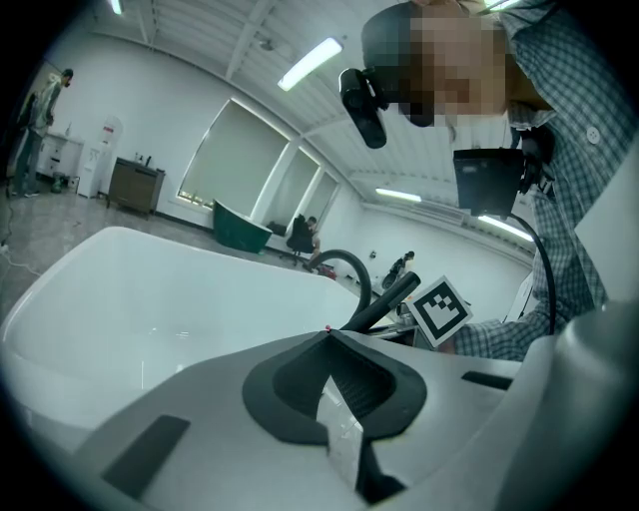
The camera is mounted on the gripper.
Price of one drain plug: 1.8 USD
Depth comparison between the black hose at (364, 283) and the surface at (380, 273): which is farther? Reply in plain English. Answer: The surface at (380, 273) is the more distant one.
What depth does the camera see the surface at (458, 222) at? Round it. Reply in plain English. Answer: 9ft, roughly.
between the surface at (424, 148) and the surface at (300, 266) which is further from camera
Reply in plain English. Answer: The surface at (300, 266), it's more distant.
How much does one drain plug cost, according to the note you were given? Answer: 1.8 USD
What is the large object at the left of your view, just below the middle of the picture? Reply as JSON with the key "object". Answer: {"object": "bathtub"}
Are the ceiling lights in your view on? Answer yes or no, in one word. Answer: Yes
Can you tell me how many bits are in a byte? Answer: eight bits
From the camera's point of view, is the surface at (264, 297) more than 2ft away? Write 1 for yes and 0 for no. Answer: 1
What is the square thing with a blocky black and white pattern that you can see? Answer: a fiducial marker
